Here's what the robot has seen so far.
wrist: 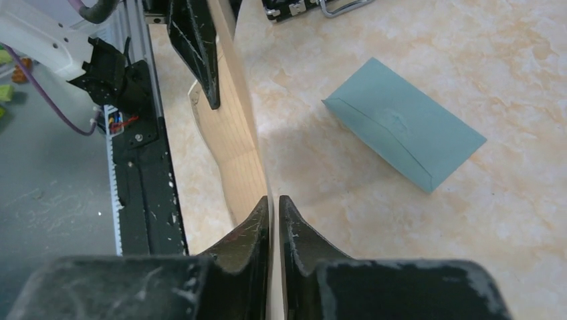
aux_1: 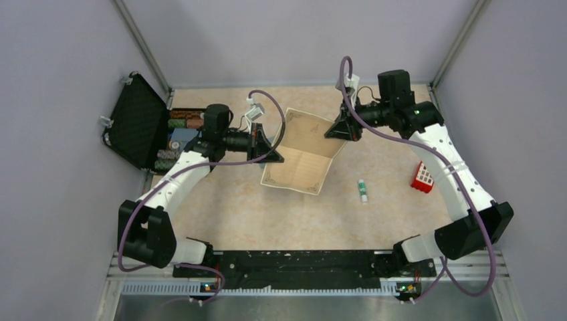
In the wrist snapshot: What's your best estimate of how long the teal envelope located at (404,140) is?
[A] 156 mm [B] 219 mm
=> B
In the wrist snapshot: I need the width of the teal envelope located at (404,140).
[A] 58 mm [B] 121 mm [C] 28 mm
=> B
